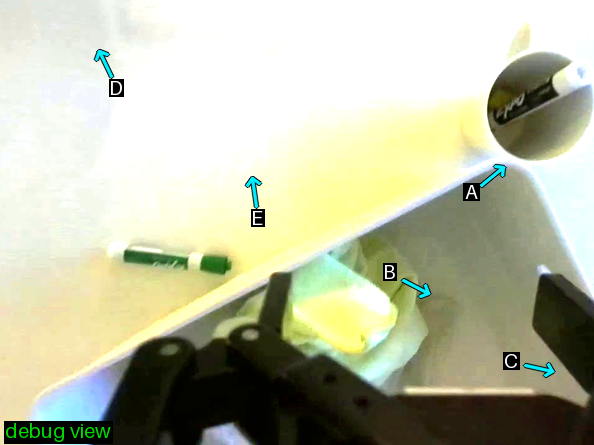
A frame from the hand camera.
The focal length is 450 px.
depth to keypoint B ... 0.451 m
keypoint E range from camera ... 0.457 m
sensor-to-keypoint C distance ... 0.444 m
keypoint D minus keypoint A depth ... 0.173 m
